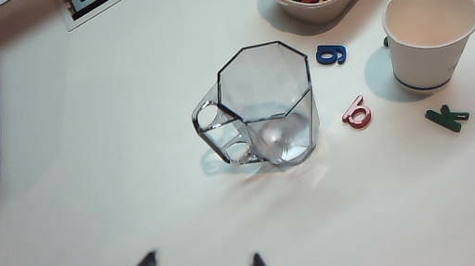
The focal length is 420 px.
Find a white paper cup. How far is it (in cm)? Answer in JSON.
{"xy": [430, 20], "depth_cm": 38.7}
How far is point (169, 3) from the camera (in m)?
0.58
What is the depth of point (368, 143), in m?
0.40
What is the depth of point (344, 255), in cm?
34.9
